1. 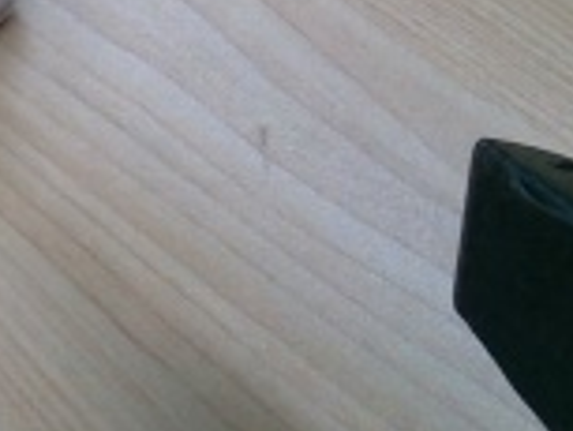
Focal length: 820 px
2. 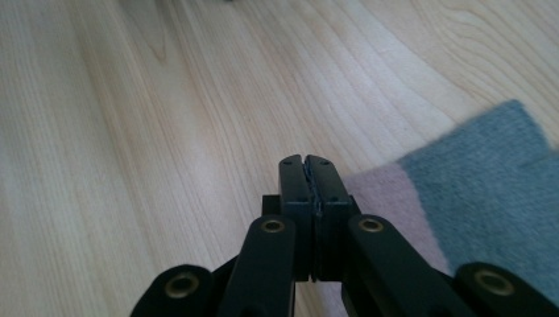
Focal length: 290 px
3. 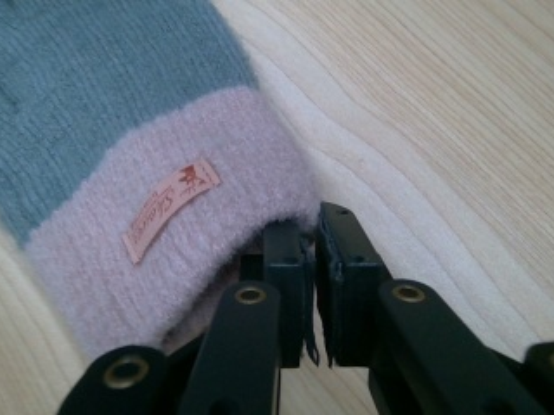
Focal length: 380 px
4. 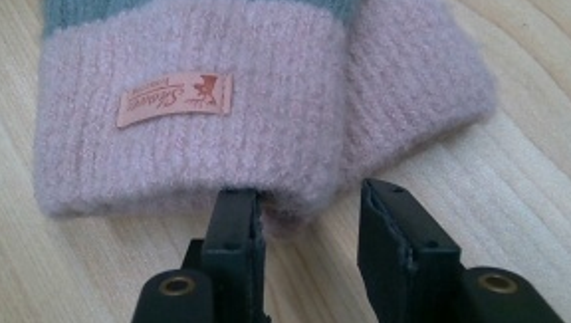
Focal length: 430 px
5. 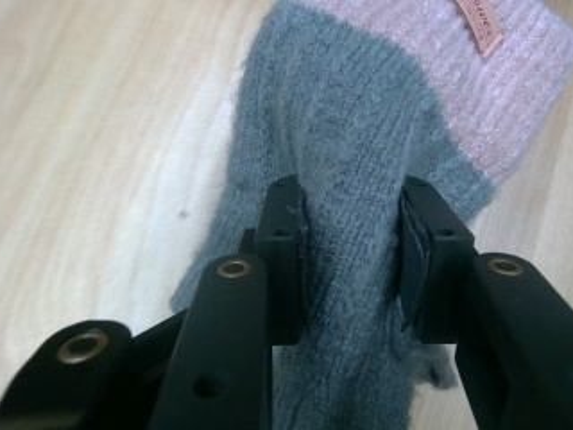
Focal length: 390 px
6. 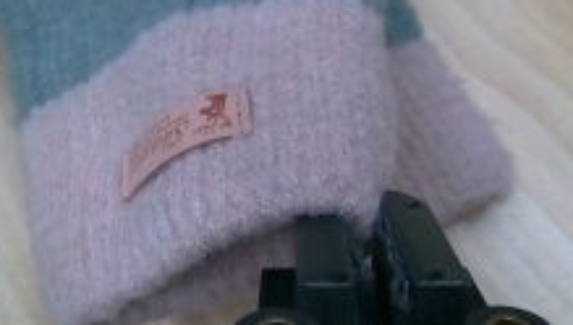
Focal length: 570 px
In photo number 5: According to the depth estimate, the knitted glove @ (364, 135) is 10 centimetres from the camera.
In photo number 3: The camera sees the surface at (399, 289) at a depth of 7 centimetres.
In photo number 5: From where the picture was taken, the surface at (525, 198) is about 17 centimetres away.
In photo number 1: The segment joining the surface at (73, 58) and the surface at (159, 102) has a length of 2 centimetres.
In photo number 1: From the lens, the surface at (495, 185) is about 10 centimetres away.
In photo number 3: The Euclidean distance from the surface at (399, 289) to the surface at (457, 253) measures 8 centimetres.
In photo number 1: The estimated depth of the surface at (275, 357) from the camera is 15 centimetres.
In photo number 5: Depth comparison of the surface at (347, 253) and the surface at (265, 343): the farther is the surface at (347, 253).
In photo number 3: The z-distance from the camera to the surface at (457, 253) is 14 centimetres.
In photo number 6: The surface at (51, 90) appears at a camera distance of 15 centimetres.
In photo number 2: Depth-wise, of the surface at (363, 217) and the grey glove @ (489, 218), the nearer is the surface at (363, 217).
